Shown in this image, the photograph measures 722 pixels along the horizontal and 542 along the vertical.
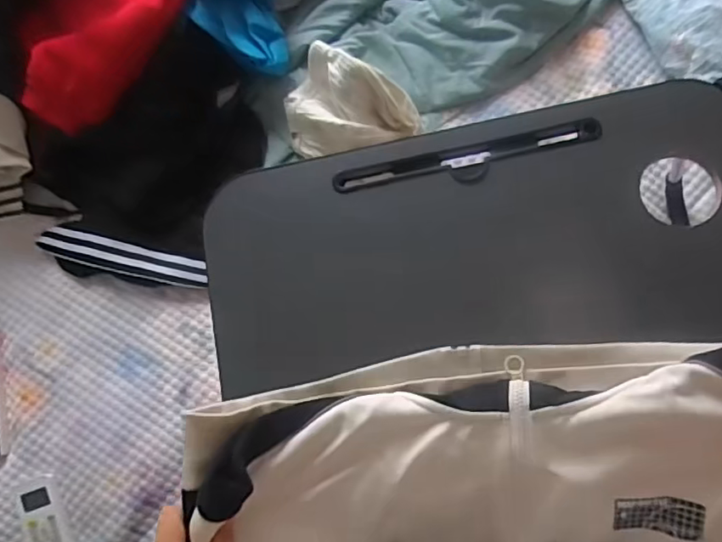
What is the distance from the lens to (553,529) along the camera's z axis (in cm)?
45.5

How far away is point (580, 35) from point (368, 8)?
1.134 feet

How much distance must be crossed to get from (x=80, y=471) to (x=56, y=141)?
1.611 ft

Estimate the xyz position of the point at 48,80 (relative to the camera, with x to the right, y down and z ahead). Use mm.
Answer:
(-428, -263, 857)

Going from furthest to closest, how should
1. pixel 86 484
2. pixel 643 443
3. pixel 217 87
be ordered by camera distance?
pixel 217 87
pixel 86 484
pixel 643 443

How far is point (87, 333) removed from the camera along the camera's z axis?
35.22 inches

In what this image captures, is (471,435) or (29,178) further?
(29,178)

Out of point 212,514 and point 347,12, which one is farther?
point 347,12

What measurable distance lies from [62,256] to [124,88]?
0.885 ft

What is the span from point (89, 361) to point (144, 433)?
0.139 metres

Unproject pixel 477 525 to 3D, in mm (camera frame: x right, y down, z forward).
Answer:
(104, 223, 474)

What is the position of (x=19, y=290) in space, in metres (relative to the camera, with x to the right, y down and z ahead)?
(-0.509, 0.034, 0.915)

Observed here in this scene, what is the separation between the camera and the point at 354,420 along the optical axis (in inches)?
18.03

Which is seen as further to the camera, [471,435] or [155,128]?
[155,128]

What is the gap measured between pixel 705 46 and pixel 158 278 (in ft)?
2.914

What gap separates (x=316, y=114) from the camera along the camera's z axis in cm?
87.0

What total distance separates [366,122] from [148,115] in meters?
0.340

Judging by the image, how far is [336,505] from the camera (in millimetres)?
473

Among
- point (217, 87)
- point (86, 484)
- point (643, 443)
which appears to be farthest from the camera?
point (217, 87)

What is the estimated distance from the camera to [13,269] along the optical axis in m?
0.917

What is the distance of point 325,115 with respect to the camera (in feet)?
2.859

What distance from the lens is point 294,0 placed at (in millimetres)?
977

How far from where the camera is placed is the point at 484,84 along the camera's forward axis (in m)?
0.896
